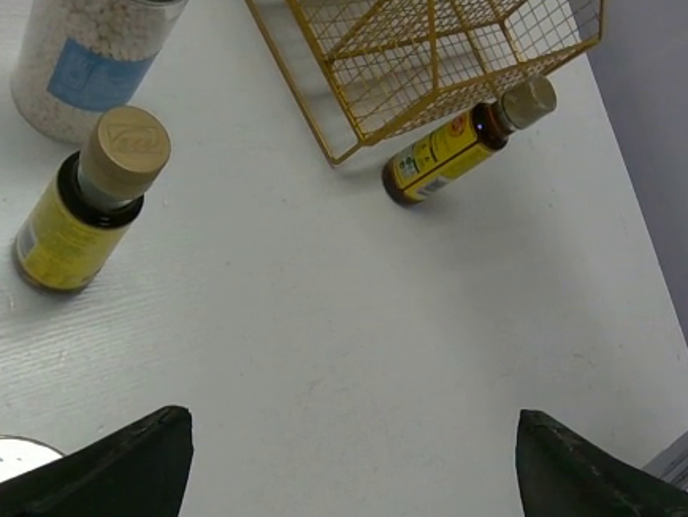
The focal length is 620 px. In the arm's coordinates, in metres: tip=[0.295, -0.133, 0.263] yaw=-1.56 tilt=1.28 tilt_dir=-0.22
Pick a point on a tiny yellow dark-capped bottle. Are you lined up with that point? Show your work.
Tiny yellow dark-capped bottle: at (471, 137)
Going straight down, the gripper lands at: (88, 489)
Offset right in the image ≈ 0.197 m
Offset up in the image ≈ 0.251 m
Image right, in the arm's axes = (cos(yaw), sin(yaw)) = (cos(-1.56), sin(-1.56)) = (0.011, -1.000)
Image up, in the arm's axes = (-sin(yaw), cos(yaw)) = (1.000, 0.011)
Move = offset right * image right + offset up * image up = 0.197 * (0.011, -1.000) + 0.251 * (1.000, 0.011) = (0.253, -0.194) m
Target = tip + move = (0.295, -0.133) + (0.253, -0.194) = (0.548, -0.327) m
Distance to move = sqrt(0.253^2 + (-0.194)^2) = 0.319 m
Lined up (within 0.02 m)? 0.319 >= 0.02, so no
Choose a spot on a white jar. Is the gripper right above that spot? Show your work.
White jar: at (102, 18)
Going straight down, the gripper lands at: (88, 489)
Offset right in the image ≈ -0.052 m, ignoring height (the point only appears right of the landing spot because of the viewpoint)
Offset up in the image ≈ 0.192 m
Image right, in the arm's axes = (cos(yaw), sin(yaw)) = (cos(-1.56), sin(-1.56)) = (0.011, -1.000)
Image up, in the arm's axes = (-sin(yaw), cos(yaw)) = (1.000, 0.011)
Move = offset right * image right + offset up * image up = -0.052 * (0.011, -1.000) + 0.192 * (1.000, 0.011) = (0.191, 0.054) m
Target = tip + move = (0.295, -0.133) + (0.191, 0.054) = (0.486, -0.079) m
Distance to move = sqrt(0.191^2 + 0.054^2) = 0.198 m
Lined up (within 0.02 m)? 0.198 >= 0.02, so no
